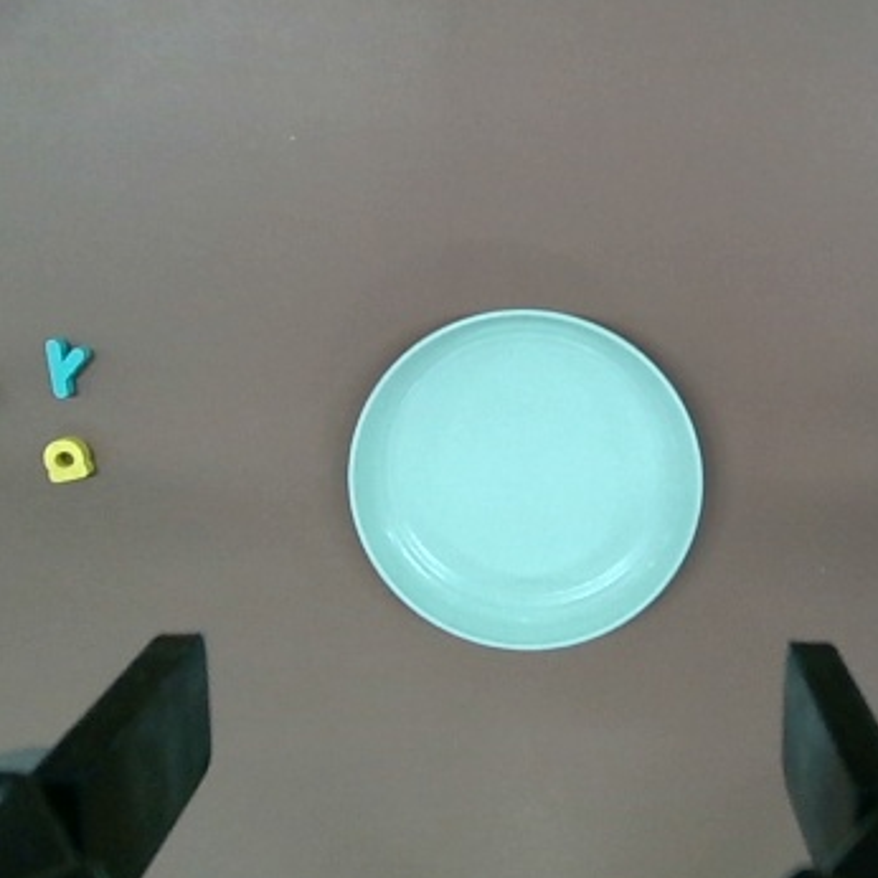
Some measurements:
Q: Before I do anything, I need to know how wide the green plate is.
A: about 19.9 centimeters
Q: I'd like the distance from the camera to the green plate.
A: about 56.7 centimeters
